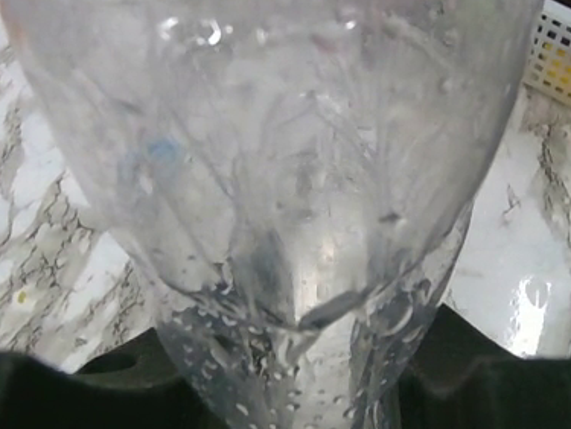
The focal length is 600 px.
<question>Report the depth value at point (495, 239). Give it in m. Tell me briefly.</question>
<answer>0.393 m.</answer>
<question>Quick one: point (133, 282) or point (124, 350), which is farther out from the camera? Answer in a sentence.</question>
<answer>Point (133, 282) is further away.</answer>
<question>is point (46, 143) closer than 0.3 m to the camera</question>
<answer>No.</answer>
